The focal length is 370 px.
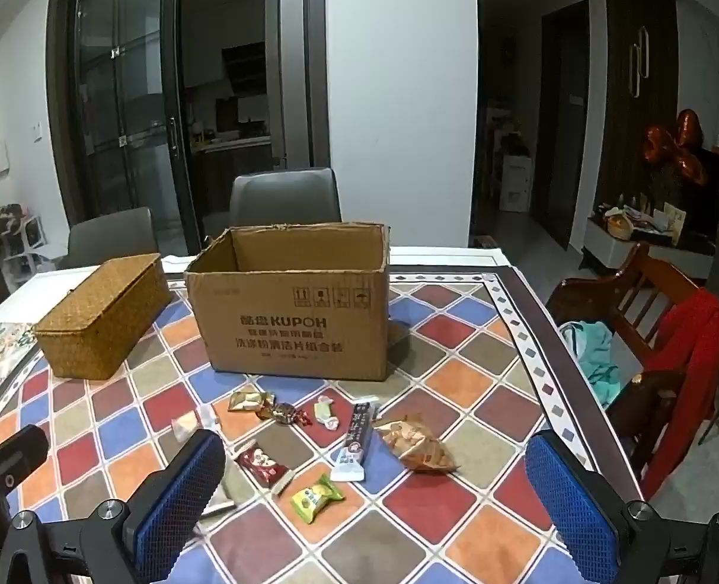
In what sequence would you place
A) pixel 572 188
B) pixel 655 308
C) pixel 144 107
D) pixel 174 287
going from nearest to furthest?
pixel 174 287, pixel 144 107, pixel 655 308, pixel 572 188

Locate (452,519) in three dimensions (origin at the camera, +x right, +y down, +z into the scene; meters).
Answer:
(0.082, 0.203, 0.274)

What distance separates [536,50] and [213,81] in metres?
3.204

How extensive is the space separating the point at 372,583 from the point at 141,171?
78.91 inches

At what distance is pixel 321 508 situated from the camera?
28.9 centimetres

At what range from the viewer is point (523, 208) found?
3.415 metres

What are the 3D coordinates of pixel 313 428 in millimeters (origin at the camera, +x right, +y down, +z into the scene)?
(-51, 148, 379)

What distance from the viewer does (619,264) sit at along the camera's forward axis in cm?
191.4

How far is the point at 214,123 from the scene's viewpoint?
3.478 meters

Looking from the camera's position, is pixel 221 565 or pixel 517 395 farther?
pixel 517 395

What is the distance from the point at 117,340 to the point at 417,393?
45.7 cm

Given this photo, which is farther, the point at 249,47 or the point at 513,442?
the point at 249,47

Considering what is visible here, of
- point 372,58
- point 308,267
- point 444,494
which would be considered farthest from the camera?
point 372,58

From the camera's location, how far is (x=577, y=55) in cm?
208.7

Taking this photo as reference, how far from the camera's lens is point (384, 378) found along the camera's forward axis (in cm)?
43.8

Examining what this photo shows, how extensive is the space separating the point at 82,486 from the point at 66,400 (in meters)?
0.184

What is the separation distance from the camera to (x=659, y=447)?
1.610 feet

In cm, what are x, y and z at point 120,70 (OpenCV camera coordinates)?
(-122.4, -115.7, 131.3)

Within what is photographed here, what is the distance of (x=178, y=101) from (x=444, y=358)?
1.669m

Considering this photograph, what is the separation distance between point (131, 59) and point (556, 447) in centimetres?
210.1

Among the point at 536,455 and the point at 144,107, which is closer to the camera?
the point at 536,455

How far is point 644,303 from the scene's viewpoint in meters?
1.836

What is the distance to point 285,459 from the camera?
34.4 cm
